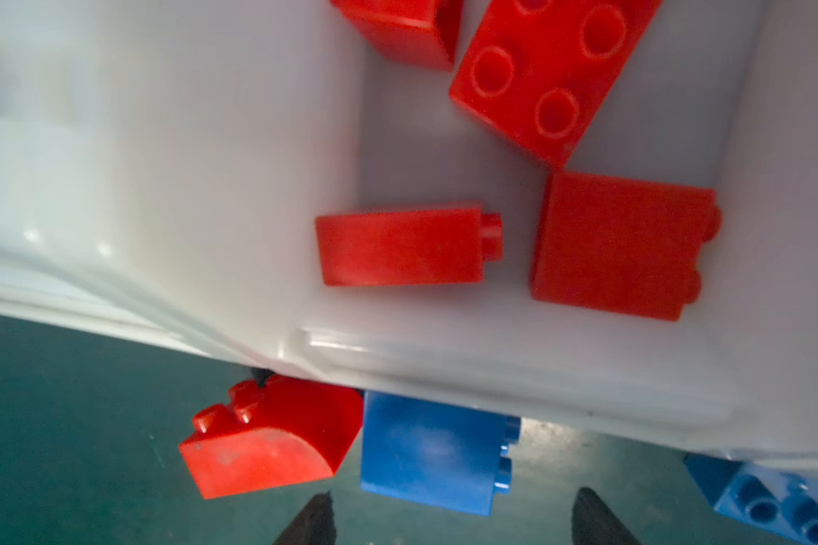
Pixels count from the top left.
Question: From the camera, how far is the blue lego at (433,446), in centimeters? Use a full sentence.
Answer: The distance from the camera to the blue lego at (433,446) is 10.5 centimeters.

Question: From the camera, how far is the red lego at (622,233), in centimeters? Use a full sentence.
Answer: The distance from the camera to the red lego at (622,233) is 9.2 centimeters.

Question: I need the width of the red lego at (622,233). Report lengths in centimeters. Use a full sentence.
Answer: The physical width of the red lego at (622,233) comes out to 3.9 centimeters.

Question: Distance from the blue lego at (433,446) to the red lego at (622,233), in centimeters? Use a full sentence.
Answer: A string stretched from the red lego at (622,233) to the blue lego at (433,446) would measure 7.4 centimeters.

